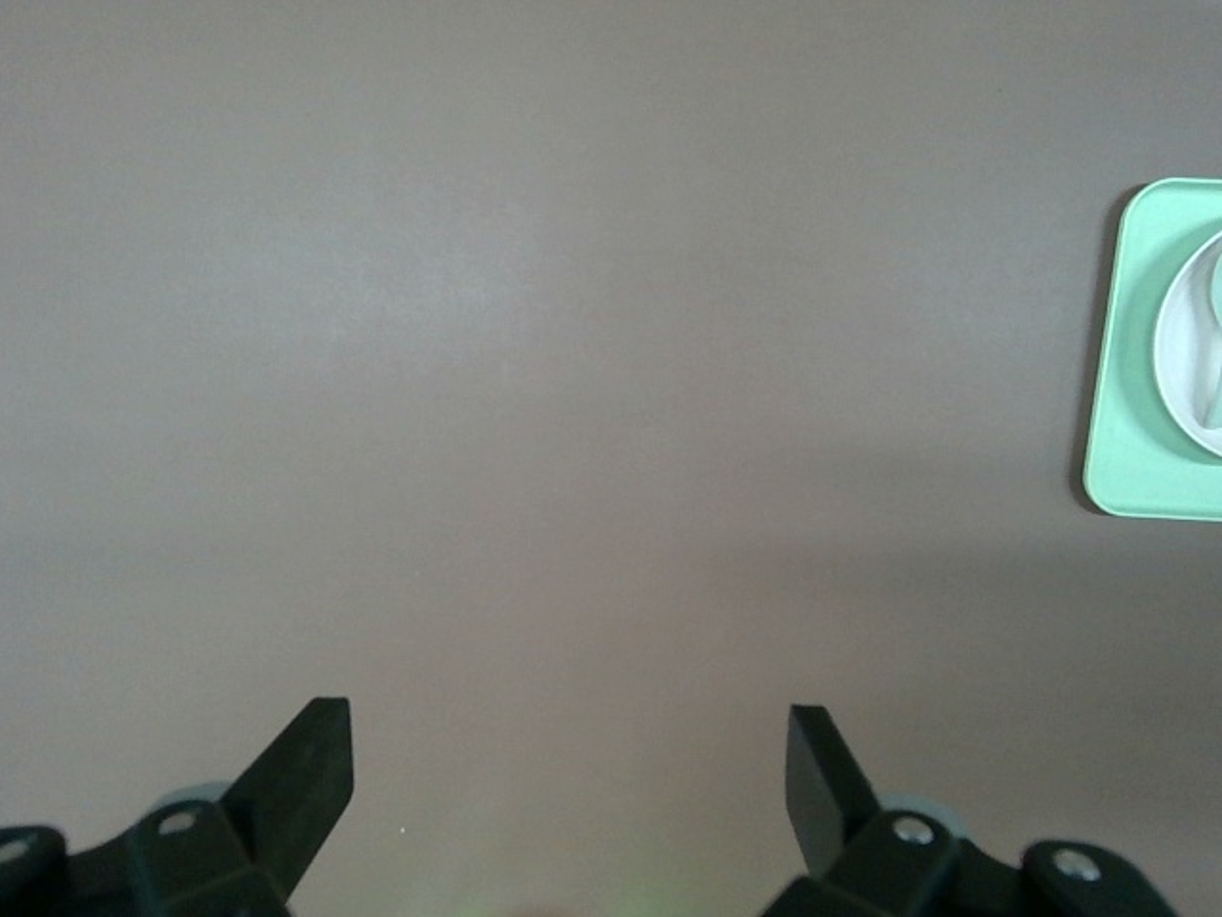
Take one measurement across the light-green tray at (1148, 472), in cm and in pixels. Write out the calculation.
True size ~ 26.4 cm
Edges: (1153, 184), (1153, 516)
Size in the image = 516 - 184 = 332 px
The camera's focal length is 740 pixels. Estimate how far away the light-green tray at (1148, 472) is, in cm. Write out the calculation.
Depth = focal length * true size / size in the image = 740 * 26.4 / 332 = 58.8 cm
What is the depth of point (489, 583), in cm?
63.8
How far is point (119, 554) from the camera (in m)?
0.645
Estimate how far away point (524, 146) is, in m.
0.586
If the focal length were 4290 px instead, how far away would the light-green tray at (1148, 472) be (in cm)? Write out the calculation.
Depth = focal length * true size / size in the image = 4290 * 26.4 / 332 = 341.1 cm
